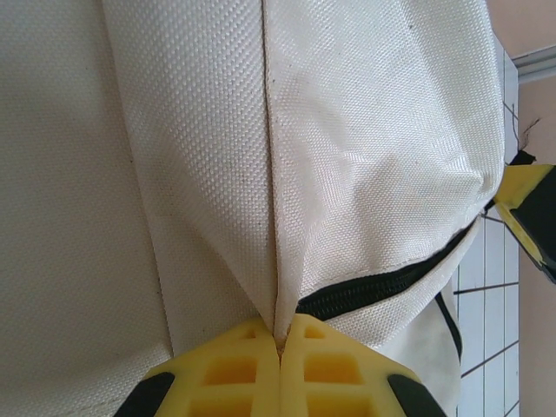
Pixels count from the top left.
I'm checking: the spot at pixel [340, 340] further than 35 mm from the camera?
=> yes
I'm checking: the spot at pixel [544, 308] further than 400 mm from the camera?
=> yes
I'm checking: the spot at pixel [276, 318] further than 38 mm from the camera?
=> yes
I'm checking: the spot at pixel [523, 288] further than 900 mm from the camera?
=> no
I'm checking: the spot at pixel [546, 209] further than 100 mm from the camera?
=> yes
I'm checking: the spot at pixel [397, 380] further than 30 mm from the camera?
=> yes
